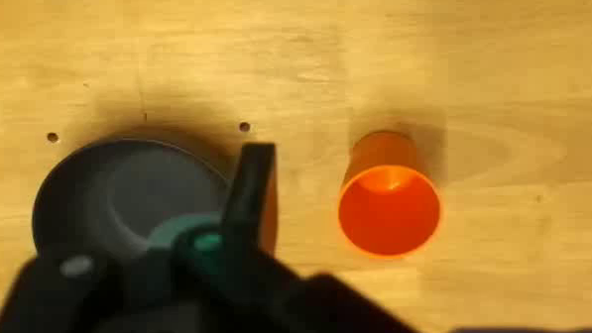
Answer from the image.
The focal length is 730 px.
Query: What's the depth to the spot at pixel (373, 167)? Tell me briefly.
Result: Roughly 54.0 cm.
Query: What's the depth to the spot at pixel (216, 166)? Tell me briefly.
Result: Roughly 58.6 cm.
Query: What's the depth to the spot at pixel (117, 204)? Tell me briefly.
Result: Roughly 64.4 cm.
Query: What's the depth to the orange-red tapered plastic cup at (388, 213)? Tell me briefly.
Result: Roughly 60.8 cm.
Query: What's the depth to the spot at pixel (154, 28)? Tell me briefly.
Result: Roughly 57.4 cm.
